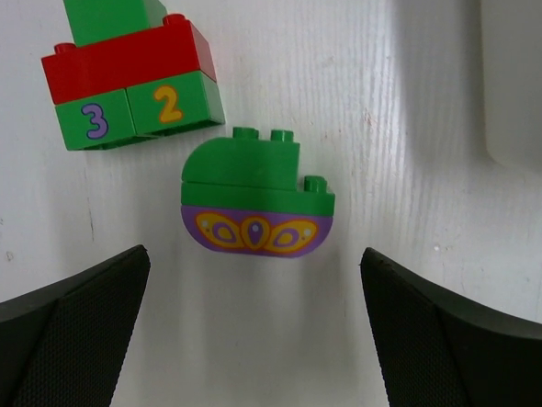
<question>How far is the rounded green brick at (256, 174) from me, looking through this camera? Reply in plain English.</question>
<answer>About 146 mm.</answer>
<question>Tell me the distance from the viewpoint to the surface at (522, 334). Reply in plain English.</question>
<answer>Looks like 64 mm.</answer>
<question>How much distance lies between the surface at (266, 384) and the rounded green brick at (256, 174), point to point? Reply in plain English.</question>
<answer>About 122 mm, straight-line.</answer>
